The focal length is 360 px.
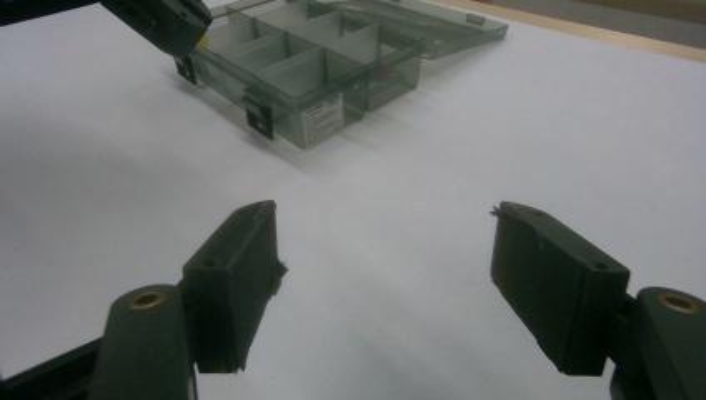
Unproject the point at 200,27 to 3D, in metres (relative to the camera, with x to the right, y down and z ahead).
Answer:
(-0.075, -0.085, 0.177)

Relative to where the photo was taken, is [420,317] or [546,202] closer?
[420,317]

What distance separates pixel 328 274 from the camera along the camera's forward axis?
0.188m

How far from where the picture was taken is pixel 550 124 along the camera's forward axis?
27.1 centimetres

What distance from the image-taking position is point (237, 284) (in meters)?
0.070

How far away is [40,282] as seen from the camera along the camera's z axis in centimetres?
18.9

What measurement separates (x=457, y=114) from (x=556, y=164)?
3.19 inches

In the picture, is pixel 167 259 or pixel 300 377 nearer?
pixel 300 377

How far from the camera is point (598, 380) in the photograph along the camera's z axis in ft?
0.471

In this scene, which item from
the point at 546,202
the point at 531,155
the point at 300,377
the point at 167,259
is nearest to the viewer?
the point at 300,377

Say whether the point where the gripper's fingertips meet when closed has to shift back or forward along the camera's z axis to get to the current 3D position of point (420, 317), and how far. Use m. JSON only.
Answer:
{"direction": "forward", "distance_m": 0.058}

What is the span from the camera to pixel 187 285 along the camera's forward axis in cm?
6.7

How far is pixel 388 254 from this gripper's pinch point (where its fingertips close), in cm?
8.7

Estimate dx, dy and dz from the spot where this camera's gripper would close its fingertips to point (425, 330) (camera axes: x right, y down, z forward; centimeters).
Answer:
(2.5, 5.3, 5.4)

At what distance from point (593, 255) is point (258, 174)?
0.674 ft

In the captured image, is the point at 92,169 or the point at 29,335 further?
the point at 92,169

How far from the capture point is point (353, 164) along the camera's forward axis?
246 mm

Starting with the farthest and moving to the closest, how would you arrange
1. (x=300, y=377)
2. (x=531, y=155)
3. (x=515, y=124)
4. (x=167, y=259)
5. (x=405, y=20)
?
(x=405, y=20) > (x=515, y=124) > (x=531, y=155) > (x=167, y=259) > (x=300, y=377)

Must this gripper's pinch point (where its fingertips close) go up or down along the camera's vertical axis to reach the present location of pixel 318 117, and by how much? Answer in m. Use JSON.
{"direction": "up", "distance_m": 0.062}

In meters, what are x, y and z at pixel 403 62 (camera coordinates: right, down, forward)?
(0.039, -0.106, 0.278)

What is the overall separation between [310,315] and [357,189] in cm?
8.7

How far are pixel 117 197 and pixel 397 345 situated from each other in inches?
7.70

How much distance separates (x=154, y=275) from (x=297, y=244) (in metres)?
0.076

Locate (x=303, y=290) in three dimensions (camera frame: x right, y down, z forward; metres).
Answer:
(-0.024, 0.046, 0.182)

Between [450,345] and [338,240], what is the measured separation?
0.256ft

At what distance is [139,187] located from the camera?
9.27 inches

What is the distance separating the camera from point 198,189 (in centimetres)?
23.3
